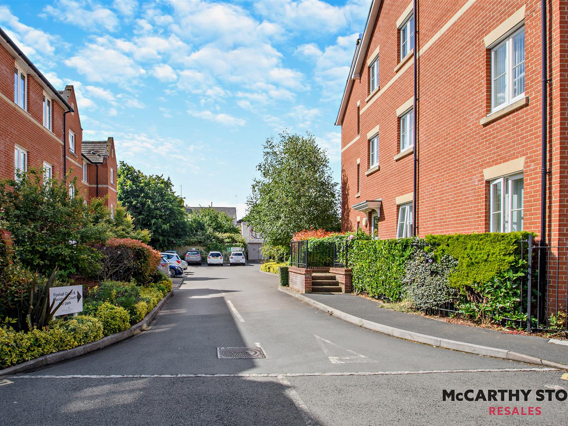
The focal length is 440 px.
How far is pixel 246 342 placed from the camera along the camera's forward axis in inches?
330

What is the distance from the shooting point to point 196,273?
1337 inches

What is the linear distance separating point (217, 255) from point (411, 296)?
37.0m

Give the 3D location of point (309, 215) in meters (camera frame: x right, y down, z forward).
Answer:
(1.57, 0.13, 26.98)

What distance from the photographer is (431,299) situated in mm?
10411

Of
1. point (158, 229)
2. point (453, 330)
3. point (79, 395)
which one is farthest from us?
point (158, 229)

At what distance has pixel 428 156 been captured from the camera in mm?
13426

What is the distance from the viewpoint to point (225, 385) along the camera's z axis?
5.50 metres

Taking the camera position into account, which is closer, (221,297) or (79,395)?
(79,395)

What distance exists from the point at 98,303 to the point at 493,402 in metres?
7.74

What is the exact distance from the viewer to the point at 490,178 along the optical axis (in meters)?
10.2

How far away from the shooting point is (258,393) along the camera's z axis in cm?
517

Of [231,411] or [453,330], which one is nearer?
[231,411]

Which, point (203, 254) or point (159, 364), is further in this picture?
point (203, 254)

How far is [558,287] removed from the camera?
791 cm

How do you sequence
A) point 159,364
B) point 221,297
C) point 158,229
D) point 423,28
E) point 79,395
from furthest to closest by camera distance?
point 158,229, point 221,297, point 423,28, point 159,364, point 79,395

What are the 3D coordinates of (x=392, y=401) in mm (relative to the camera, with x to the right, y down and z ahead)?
(1197, 2075, 4900)

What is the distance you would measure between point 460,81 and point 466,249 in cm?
490

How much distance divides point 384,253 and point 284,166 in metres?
15.9

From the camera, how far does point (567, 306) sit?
25.7ft

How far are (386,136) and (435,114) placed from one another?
381 centimetres

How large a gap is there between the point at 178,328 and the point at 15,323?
3.67 metres

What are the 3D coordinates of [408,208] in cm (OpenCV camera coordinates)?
(422, -14, 1503)
